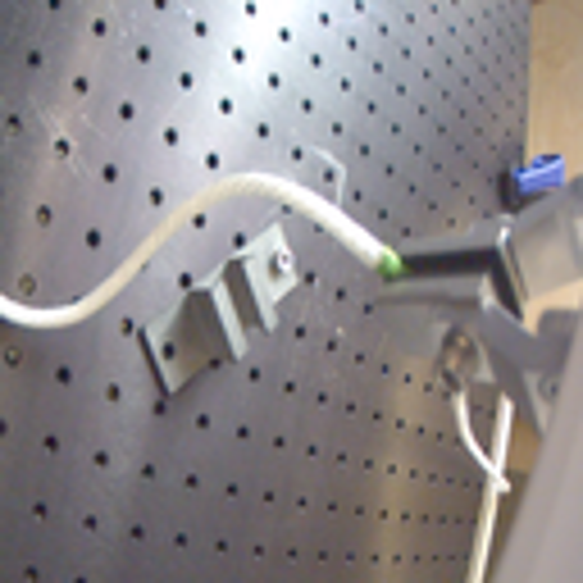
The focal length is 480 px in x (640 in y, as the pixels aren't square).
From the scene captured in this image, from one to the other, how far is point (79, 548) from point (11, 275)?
0.10 metres

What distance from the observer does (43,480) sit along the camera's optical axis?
19.1cm

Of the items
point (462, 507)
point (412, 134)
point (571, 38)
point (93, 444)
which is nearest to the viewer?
point (93, 444)

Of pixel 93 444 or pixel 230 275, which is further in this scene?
pixel 230 275

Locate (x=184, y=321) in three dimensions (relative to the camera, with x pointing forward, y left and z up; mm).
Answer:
(230, 54, -10)

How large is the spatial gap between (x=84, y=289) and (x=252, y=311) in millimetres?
80

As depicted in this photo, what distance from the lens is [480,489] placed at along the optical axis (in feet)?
1.31

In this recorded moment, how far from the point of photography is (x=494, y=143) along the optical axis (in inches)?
15.84

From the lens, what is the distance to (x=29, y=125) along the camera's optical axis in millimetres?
186

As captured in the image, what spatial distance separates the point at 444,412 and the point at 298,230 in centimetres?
17.2

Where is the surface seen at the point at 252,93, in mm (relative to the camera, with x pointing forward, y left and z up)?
(255, 24, 84)

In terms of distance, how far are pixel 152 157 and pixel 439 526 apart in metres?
0.30

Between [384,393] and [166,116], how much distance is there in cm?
19.4

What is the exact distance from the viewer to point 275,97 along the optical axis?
0.26 meters

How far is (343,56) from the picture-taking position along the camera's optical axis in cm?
29.4

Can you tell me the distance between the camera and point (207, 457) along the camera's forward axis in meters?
0.24

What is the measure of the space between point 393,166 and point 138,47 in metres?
0.18

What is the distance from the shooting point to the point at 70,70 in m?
0.20

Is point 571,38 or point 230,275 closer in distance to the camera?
point 230,275

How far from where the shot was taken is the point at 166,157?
22.6cm

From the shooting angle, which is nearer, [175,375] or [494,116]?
[175,375]

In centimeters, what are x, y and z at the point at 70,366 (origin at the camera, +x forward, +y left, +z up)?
(20.0, 10.2, -2.4)

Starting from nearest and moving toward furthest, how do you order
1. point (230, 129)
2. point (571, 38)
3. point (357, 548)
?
point (230, 129) → point (357, 548) → point (571, 38)
